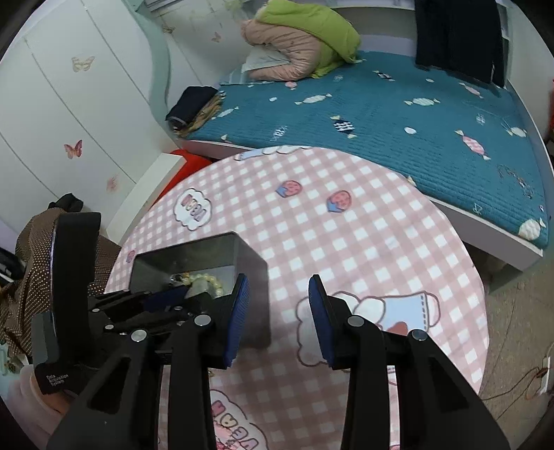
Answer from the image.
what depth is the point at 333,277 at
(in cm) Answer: 19.6 cm.
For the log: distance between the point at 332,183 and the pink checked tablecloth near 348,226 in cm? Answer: 6.1 cm.
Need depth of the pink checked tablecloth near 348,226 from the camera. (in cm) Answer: 21.6 cm.
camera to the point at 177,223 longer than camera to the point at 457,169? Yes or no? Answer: No.
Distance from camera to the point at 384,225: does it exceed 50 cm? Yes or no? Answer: No.
